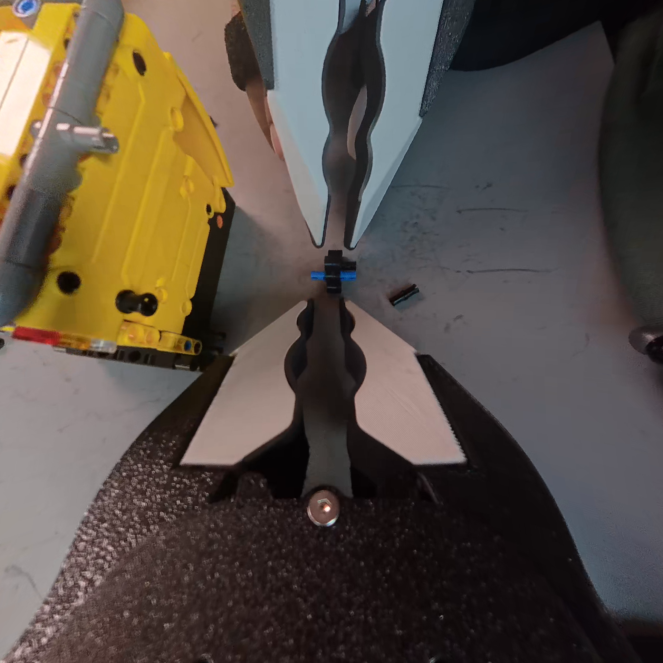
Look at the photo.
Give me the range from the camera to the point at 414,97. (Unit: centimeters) Measured from the camera, the point at 414,97 is 11.9 centimeters away.
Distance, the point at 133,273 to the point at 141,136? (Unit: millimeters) The point at 133,273 and the point at 141,136 are 39 millimeters apart.
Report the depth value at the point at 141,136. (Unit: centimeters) From where the picture was taken, the point at 141,136 is about 8.1 centimeters away.
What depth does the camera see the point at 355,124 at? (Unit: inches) Relative to the camera, the point at 355,124 sits at a depth of 6.2 inches.
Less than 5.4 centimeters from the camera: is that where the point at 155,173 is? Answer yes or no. no
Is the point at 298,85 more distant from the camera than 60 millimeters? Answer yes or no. yes
